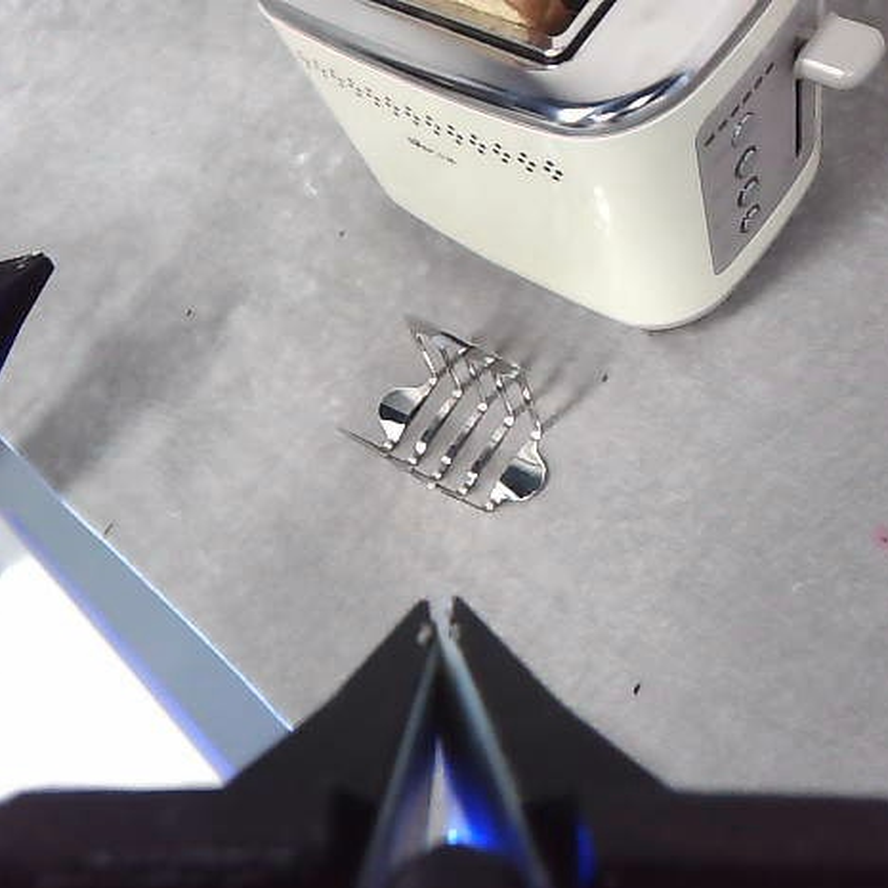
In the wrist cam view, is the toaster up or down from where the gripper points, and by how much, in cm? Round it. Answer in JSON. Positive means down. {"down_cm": -5}
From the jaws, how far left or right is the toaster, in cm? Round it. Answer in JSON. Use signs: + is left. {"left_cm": -5}
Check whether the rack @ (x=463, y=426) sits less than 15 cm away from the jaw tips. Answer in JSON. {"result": false}
